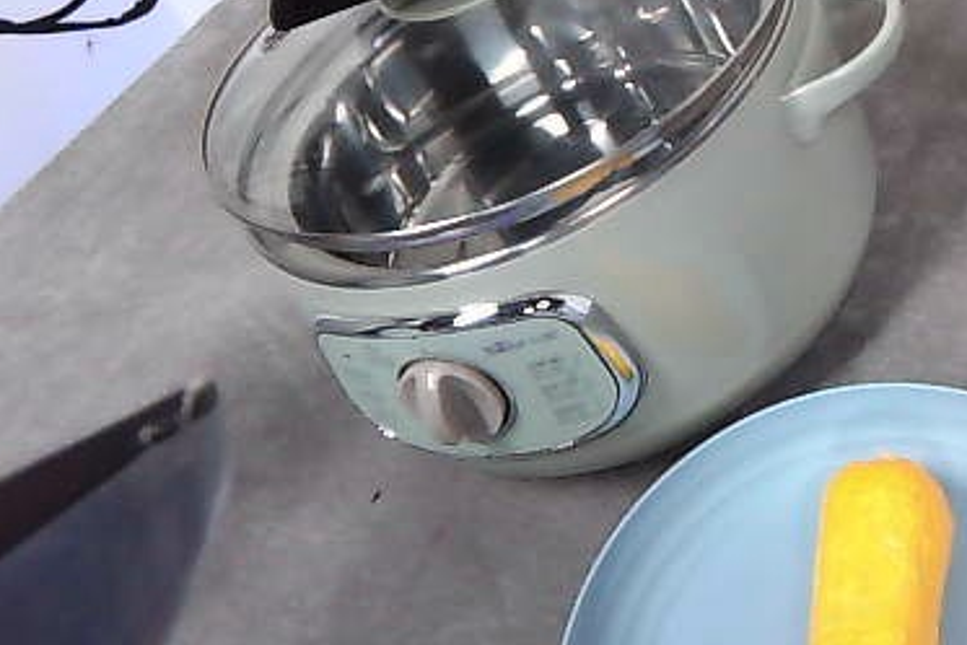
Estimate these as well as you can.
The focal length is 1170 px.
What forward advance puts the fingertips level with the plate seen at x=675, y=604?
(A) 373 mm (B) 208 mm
(B) 208 mm

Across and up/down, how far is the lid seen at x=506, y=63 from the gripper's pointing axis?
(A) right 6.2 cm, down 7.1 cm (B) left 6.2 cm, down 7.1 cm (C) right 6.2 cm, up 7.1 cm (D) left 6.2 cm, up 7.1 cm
(B) left 6.2 cm, down 7.1 cm

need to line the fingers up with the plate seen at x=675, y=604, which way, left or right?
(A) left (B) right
(B) right

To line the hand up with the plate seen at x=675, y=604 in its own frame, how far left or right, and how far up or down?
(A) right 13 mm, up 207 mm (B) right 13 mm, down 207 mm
(B) right 13 mm, down 207 mm

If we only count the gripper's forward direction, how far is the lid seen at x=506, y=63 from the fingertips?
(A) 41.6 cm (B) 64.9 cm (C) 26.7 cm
(A) 41.6 cm

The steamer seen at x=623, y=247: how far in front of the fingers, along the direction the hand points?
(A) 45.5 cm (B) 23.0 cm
(B) 23.0 cm

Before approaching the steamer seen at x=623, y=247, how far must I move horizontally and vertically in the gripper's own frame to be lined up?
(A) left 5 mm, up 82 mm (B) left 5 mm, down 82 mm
(B) left 5 mm, down 82 mm

